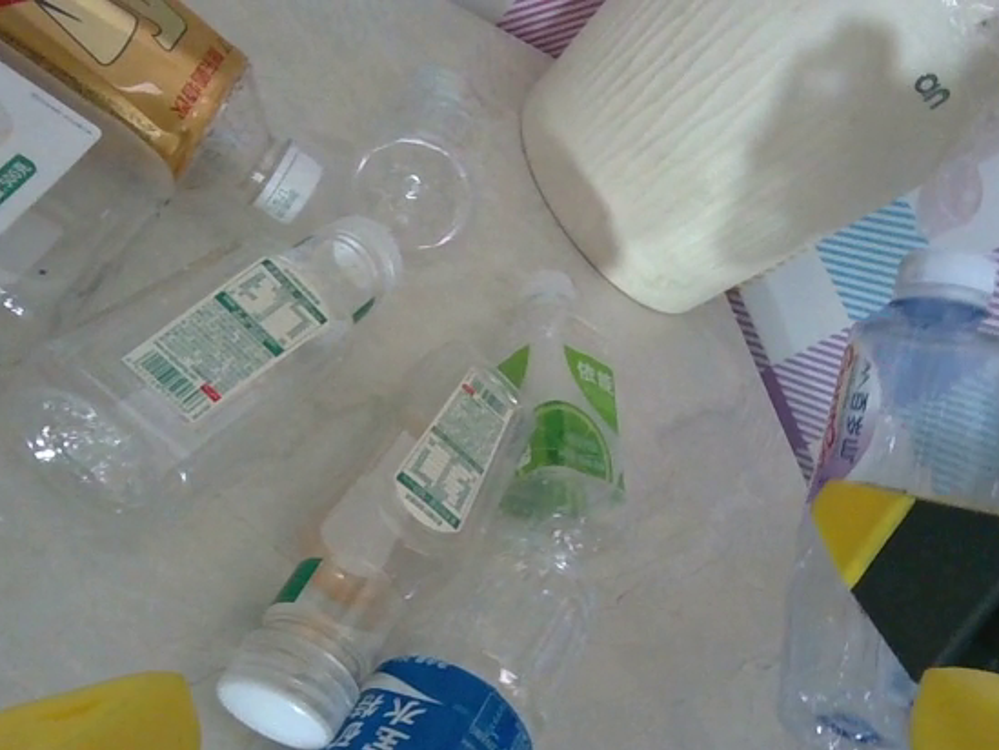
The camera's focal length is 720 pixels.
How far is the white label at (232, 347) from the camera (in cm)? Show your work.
Real size ≈ 2.9 cm
Endpoints: (201, 303), (255, 378)
Size in pixels = √((255 - 201)² + (378 - 303)²) = 92 px
Depth = focal length · real size / size in pixels = 720 · 2.9 / 92 = 22.7 cm
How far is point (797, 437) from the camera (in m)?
0.711
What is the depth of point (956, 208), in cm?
61.1
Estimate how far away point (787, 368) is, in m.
0.718
